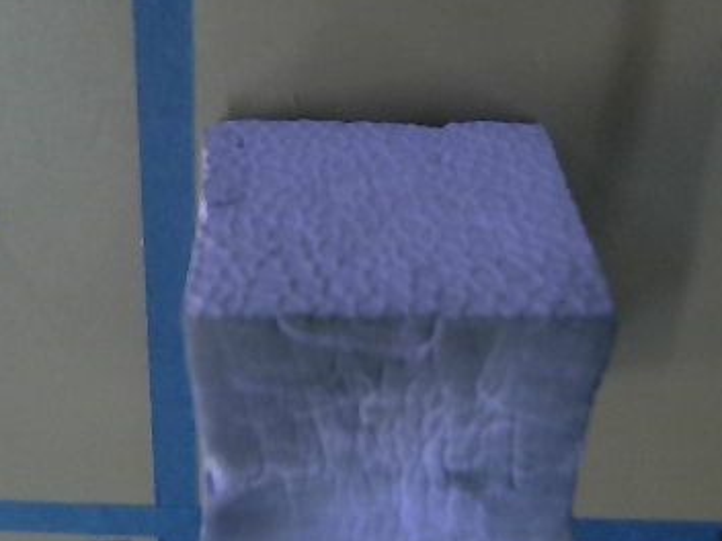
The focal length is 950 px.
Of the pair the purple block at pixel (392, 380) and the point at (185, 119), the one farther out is the point at (185, 119).
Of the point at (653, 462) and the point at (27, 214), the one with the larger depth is the point at (653, 462).
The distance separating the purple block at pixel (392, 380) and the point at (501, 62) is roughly 6.4 cm.
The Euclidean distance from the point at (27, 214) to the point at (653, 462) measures 14.4 cm.
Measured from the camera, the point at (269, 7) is 15.6 cm away.
